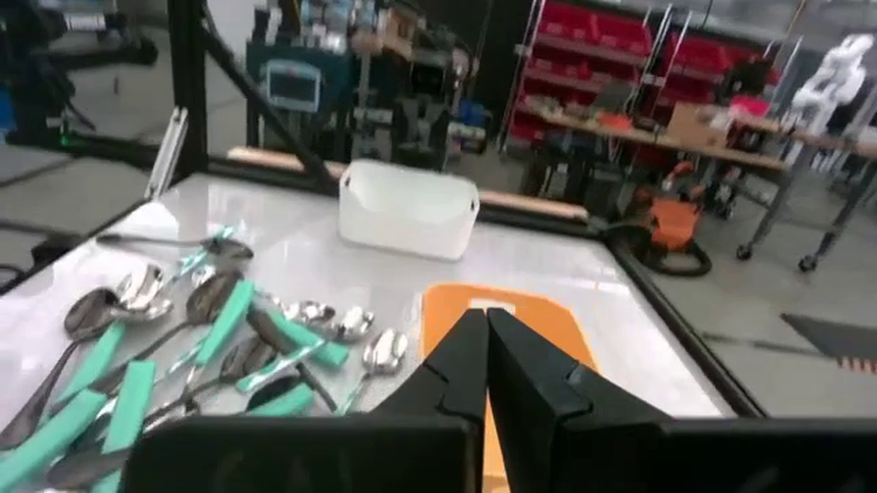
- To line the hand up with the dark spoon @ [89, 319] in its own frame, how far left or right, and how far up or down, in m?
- Left 0.308 metres / down 0.132 metres.
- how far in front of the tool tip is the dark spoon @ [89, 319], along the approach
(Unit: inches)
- 9.1 inches.
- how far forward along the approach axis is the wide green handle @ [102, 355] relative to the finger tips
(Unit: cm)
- 19.9 centimetres.
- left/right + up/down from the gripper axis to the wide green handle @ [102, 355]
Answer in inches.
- Left 10.9 inches / down 5.7 inches.
